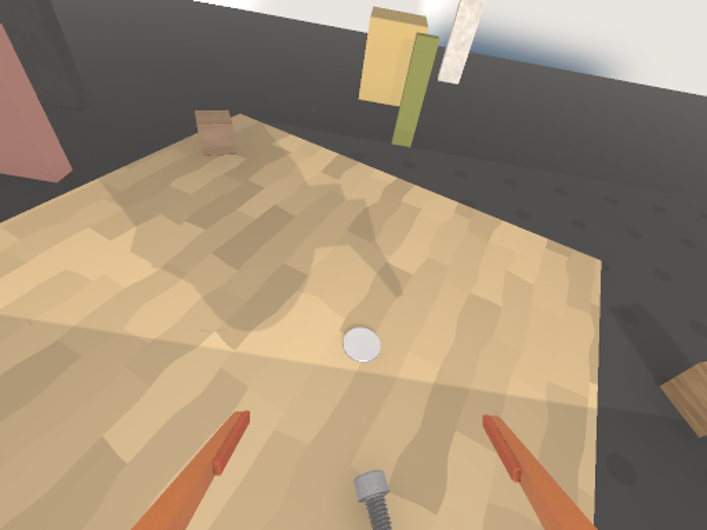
Prompt: Are the camera and the block @ <216, 133> separated by more than 100 mm?
Response: yes

Prompt: Guess how far the coin @ <361, 345> is from the lens. Tell me briefly.
Response: Estimated at 183 mm.

Prompt: What's the range from the camera to the spot at <506, 134>? Answer in a sentence.
Response: The camera is 2560 mm from the spot at <506, 134>.

